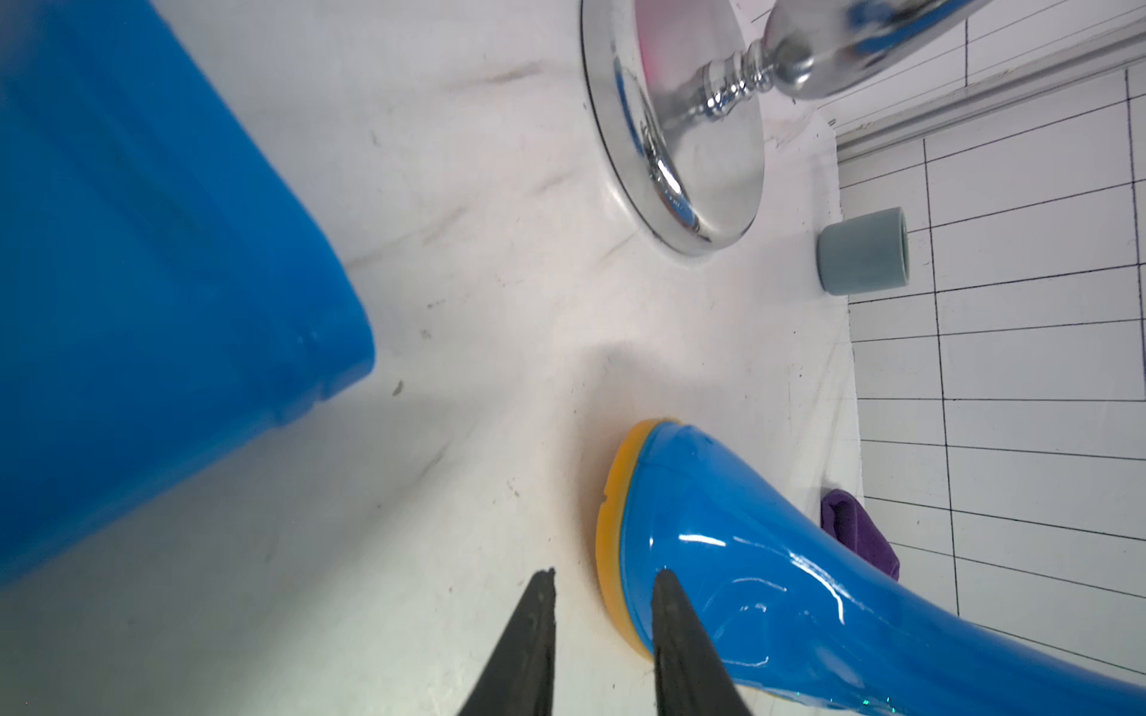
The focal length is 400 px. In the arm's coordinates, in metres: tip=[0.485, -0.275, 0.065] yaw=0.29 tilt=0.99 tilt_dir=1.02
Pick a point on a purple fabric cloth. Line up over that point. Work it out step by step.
Purple fabric cloth: pixel (845, 520)
Where the gripper would land: (484, 546)
Offset right in the picture ≈ 0.389 m
Offset up in the picture ≈ -0.062 m, after correcting for the viewing angle (in raw pixels, the point is above the landing spot)
Picture right, in the arm's axes = (cos(yaw), sin(yaw)) = (cos(0.29), sin(0.29)) = (0.958, 0.286)
Picture up, in the arm's axes = (-sin(yaw), cos(yaw)) = (-0.286, 0.958)
Move = offset right * picture right + offset up * picture up = 0.389 * (0.958, 0.286) + (-0.062) * (-0.286, 0.958) = (0.390, 0.052) m
Goal = tip + move = (0.485, -0.275) + (0.390, 0.052) = (0.875, -0.223) m
Distance to move = sqrt(0.390^2 + 0.052^2) = 0.393 m
Lined up already (within 0.02 m)? 0.393 >= 0.02, so no
